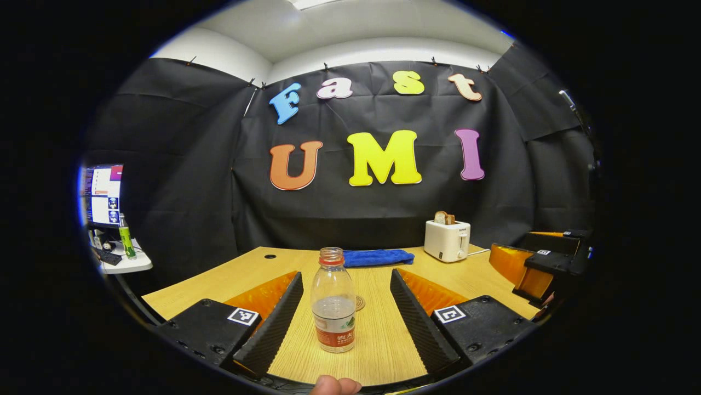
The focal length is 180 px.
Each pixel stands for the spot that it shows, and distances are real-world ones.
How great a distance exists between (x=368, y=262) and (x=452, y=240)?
28.9cm

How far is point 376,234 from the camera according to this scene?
709 millimetres

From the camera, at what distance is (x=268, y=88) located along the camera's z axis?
2.957 ft

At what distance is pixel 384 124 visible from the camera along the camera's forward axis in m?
0.737

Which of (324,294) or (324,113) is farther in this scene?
(324,113)

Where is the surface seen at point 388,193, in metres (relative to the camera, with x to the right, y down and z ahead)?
(0.158, -0.038, 0.703)

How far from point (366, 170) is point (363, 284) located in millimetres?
504

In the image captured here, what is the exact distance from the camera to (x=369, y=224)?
705 mm

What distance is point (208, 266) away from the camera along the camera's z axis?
1.895 feet

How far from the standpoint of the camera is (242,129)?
838mm

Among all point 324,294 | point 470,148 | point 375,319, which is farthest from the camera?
point 470,148

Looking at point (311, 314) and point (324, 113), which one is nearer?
point (311, 314)

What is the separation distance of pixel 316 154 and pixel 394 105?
1.600ft

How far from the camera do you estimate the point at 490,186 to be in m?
0.653

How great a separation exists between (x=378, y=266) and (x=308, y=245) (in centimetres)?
34.9

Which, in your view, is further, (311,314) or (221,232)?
(221,232)

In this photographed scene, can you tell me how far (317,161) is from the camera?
0.772m

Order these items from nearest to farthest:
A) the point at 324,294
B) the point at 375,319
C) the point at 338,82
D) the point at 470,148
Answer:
1. the point at 324,294
2. the point at 375,319
3. the point at 470,148
4. the point at 338,82

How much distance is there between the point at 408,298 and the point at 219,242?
892mm

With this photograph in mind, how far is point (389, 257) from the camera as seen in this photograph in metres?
0.572

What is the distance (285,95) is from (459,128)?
103.7 cm

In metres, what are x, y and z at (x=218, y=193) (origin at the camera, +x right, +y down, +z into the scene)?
(-0.655, -0.043, 0.701)

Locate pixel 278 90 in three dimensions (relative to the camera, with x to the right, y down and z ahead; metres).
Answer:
(-0.481, -0.855, 0.888)
